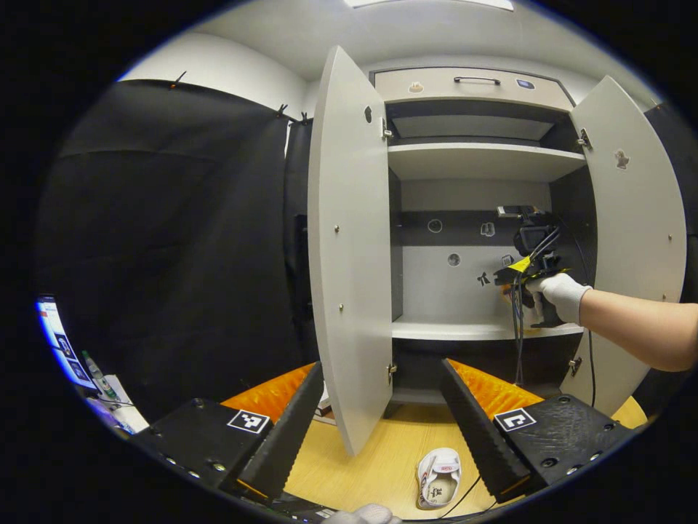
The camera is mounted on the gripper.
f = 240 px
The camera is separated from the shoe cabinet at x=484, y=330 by 16.4in.
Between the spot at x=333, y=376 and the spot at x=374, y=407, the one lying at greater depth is the spot at x=374, y=407.
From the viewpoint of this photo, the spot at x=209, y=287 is 30.0in away.
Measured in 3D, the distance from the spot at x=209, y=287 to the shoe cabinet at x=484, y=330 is 35.0in.
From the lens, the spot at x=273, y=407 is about 3.6in away.
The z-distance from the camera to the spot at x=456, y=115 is 17.3in.
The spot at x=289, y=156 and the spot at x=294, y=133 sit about 6.4in from each other.
